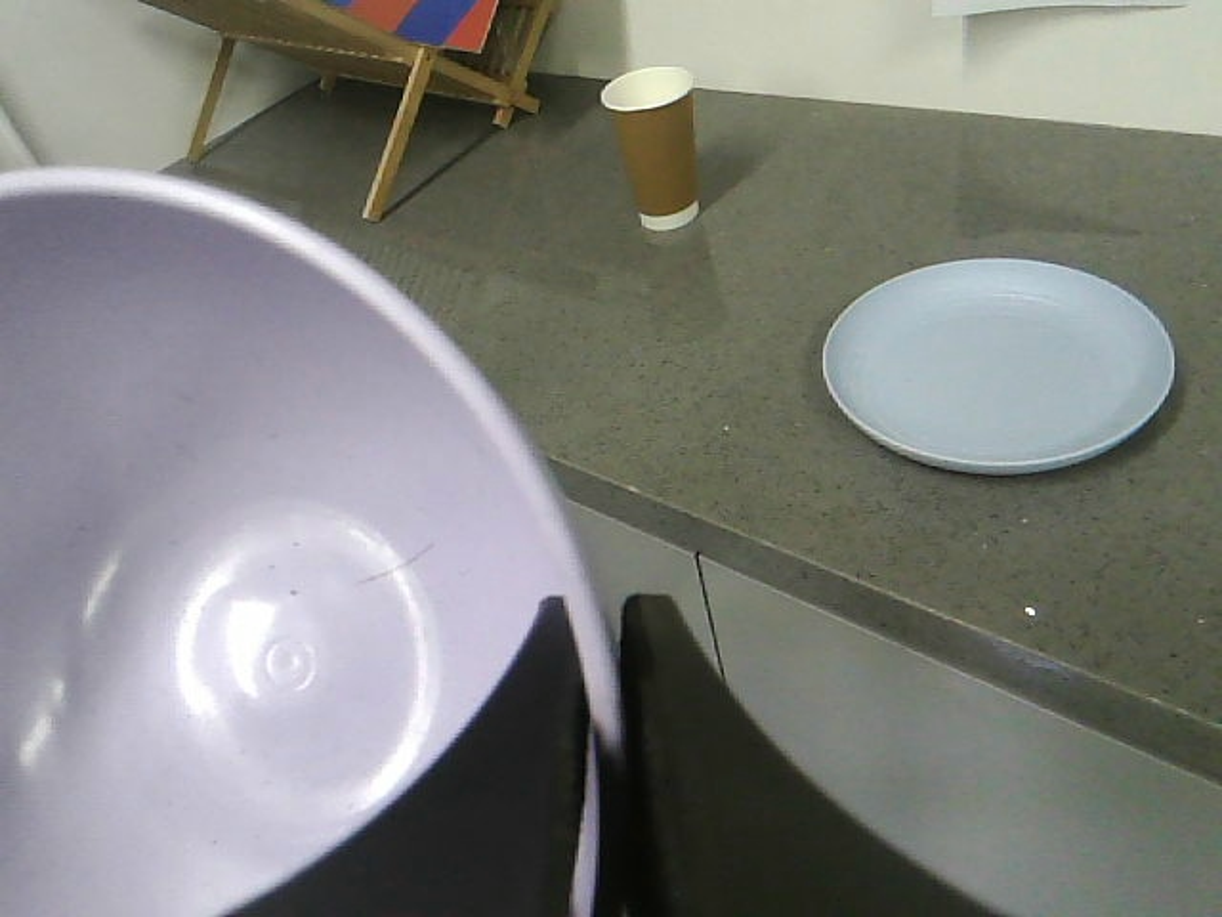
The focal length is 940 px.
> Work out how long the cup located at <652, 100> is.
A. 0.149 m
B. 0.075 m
A. 0.149 m
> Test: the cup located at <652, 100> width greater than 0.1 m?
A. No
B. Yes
A. No
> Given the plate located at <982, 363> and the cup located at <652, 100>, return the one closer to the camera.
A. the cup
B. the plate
B. the plate
